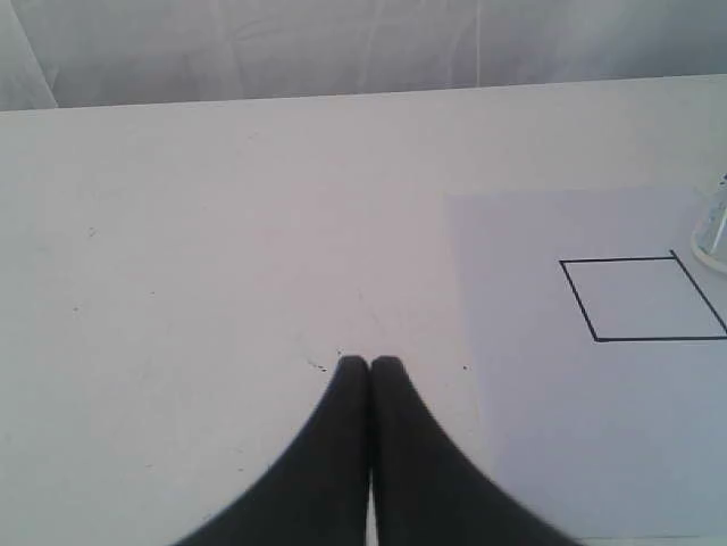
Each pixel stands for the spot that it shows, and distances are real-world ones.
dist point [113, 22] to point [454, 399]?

65.5 cm

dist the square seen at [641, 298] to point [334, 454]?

33.9 cm

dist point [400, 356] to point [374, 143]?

31.0 cm

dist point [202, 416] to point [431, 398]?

12.4 cm

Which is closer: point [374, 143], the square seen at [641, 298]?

The square seen at [641, 298]

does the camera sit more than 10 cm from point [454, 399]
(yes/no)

Yes

